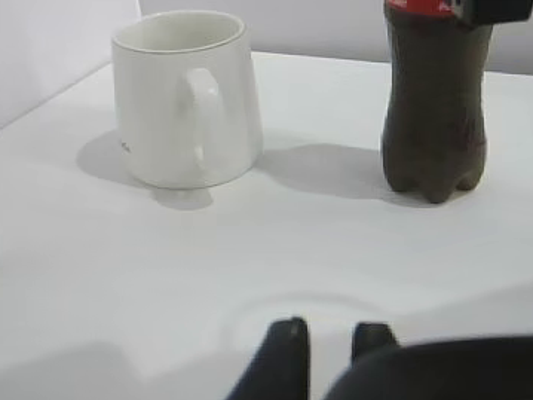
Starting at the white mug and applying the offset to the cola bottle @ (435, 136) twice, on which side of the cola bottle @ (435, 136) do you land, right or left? right
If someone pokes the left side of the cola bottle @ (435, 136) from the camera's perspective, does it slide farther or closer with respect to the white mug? farther
